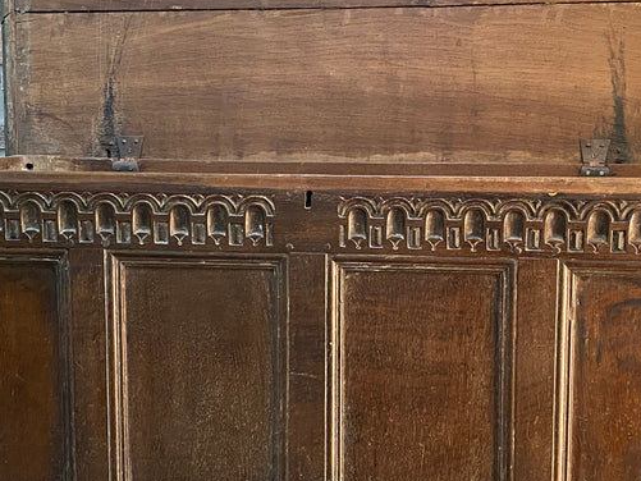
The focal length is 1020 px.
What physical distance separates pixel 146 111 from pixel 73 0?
0.33m

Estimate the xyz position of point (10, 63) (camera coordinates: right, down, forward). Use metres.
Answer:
(-0.77, -0.44, 2.56)

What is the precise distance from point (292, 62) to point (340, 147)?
23 centimetres

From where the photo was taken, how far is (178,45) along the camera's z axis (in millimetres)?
2486

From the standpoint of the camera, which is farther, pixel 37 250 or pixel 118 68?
pixel 118 68

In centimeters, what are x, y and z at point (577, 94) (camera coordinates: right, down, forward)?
(59, -33, 233)

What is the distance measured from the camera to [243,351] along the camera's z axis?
5.89 feet

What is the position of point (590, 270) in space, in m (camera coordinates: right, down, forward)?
(0.45, 0.05, 1.68)

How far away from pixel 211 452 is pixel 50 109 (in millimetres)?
1133

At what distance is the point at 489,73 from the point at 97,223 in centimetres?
102

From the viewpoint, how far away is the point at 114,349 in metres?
1.82

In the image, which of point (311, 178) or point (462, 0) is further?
point (462, 0)

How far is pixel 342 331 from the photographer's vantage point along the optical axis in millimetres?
1766

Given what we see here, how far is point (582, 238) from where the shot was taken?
5.48 ft

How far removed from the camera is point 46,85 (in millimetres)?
2565

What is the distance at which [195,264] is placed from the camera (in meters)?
1.80

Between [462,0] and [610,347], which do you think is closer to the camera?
[610,347]

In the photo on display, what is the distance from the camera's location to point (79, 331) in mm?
1826

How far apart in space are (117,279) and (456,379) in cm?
62

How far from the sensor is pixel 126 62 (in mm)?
2516

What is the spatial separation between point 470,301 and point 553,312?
14cm
